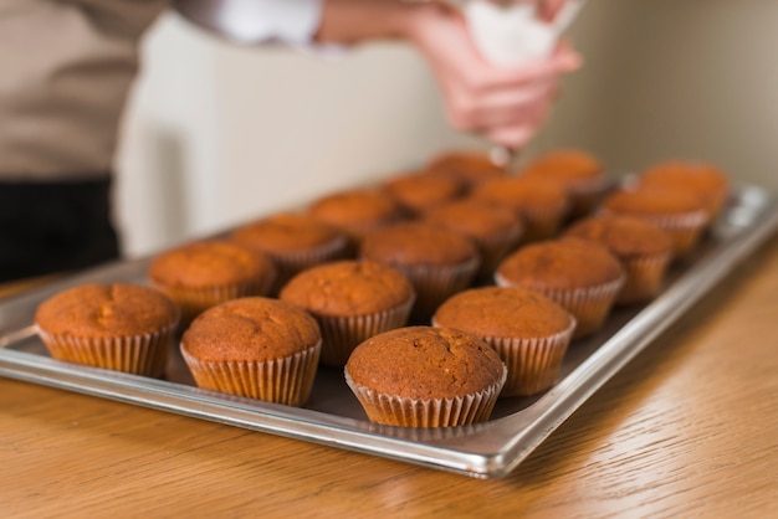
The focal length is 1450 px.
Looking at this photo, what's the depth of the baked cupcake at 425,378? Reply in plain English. Depth: 63.8 centimetres.
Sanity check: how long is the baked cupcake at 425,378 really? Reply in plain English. Around 7.1 centimetres, longest side.
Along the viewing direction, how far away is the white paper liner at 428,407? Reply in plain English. That's 63.7 centimetres.
